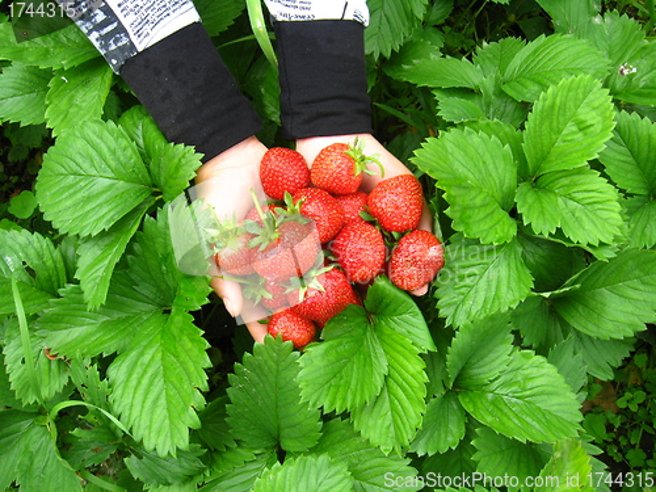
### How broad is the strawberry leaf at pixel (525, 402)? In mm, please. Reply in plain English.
The strawberry leaf at pixel (525, 402) has a width of 64 millimetres.

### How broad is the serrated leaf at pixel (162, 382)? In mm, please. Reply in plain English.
The serrated leaf at pixel (162, 382) has a width of 71 millimetres.

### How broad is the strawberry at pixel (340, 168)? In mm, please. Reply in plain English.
The strawberry at pixel (340, 168) has a width of 38 millimetres.

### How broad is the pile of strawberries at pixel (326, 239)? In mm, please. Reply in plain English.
The pile of strawberries at pixel (326, 239) has a width of 157 millimetres.

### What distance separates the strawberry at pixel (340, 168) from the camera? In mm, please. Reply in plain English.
The camera is separated from the strawberry at pixel (340, 168) by 600 millimetres.

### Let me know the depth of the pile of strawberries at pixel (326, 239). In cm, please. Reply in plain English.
The estimated depth of the pile of strawberries at pixel (326, 239) from the camera is 59.4 centimetres.

